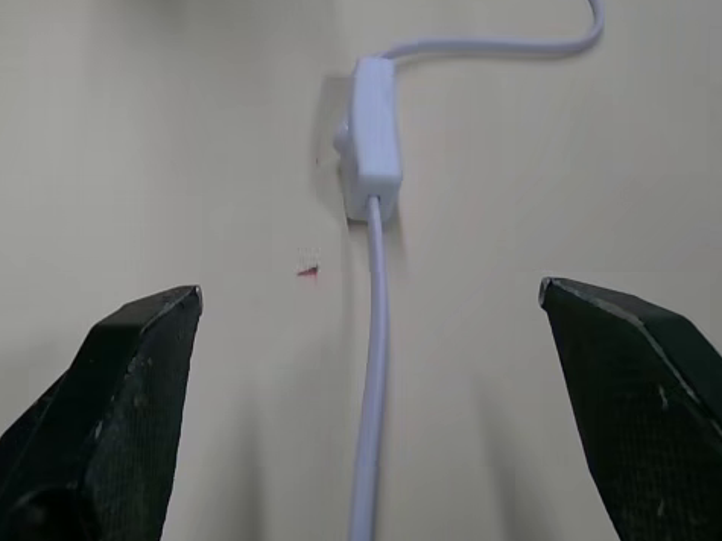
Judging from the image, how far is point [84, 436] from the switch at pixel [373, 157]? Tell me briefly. Best guess: 14.1 centimetres.
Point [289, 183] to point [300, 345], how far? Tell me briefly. Best guess: 5.9 centimetres.
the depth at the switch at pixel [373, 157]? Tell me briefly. The depth is 18.7 centimetres.
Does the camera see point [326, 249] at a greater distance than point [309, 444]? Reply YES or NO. YES
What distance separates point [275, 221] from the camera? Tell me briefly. It's about 19.8 centimetres away.
